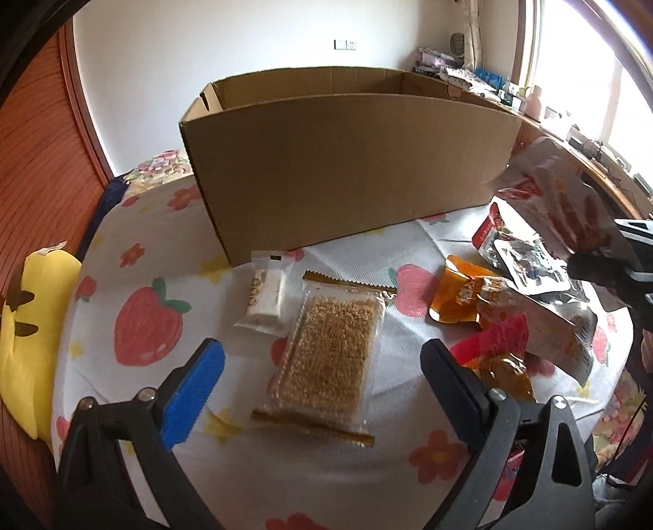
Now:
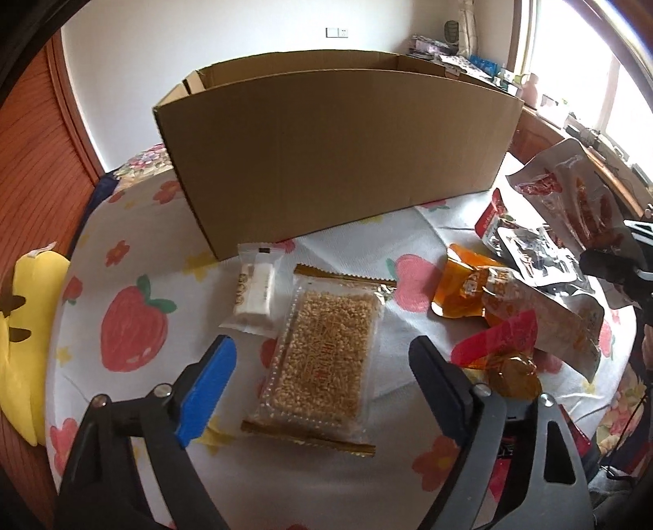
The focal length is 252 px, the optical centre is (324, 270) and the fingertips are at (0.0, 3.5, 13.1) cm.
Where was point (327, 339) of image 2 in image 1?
[333, 338]
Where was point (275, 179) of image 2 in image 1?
[288, 193]
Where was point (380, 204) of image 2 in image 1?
[383, 218]
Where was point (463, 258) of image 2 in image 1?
[460, 268]
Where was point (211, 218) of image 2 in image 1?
[227, 227]
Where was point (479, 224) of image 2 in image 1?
[477, 237]
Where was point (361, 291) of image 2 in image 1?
[364, 296]
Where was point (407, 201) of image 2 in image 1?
[409, 214]
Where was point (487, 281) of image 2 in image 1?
[482, 290]
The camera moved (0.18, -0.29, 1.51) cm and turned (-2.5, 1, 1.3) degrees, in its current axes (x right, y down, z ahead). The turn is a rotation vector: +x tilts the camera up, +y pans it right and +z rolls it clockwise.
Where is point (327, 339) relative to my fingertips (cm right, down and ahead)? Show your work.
In image 1: (333, 338)
Lens distortion: small
With the camera's turn undone = (333, 338) rotated by (2.5, -1, -1.3) degrees = (330, 326)
Parallax in y = 326 − 339 = -13 px
Pixels from centre = 326 − 270 = 56 px
Depth = (focal length × move down − pixels from centre × move ahead) / parallax = (252 × (-0.29) − 56 × 1.51) / (-13) = (-73.08 − 84.56) / (-13) = -157.64 / (-13) = 12.1 cm
Right of the camera = (x − centre x) × depth / focal length = (327 − 324) × 12.1 / 252 = 0.1 cm
Down from the camera = (y − centre y) × depth / focal length = (339 − 270) × 12.1 / 252 = 3.3 cm
Offset = (right, down, depth) − fingertips = (0.1, 3.3, 12.1) − (0.0, 3.5, 13.1) = (0.1, -0.2, -1.0) cm
If I closed now, would that point be between the fingertips? yes
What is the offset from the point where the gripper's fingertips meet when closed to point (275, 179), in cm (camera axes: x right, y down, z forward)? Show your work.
In image 1: (288, 193)
Lens distortion: small
With the camera's turn undone = (288, 193) rotated by (2.5, -1, -1.3) degrees = (281, 181)
Parallax in x = 281 − 275 = 6 px, too small to triangulate
Depth ≈ 14.3 cm
Right of the camera ≈ -3.0 cm
Down from the camera ≈ -5.5 cm
Offset = (right, down, depth) − fingertips = (-3.0, -5.5, 14.3) − (0.0, 3.5, 13.1) = (-3.0, -9.0, 1.2) cm
If I closed now, would that point be between the fingertips? no
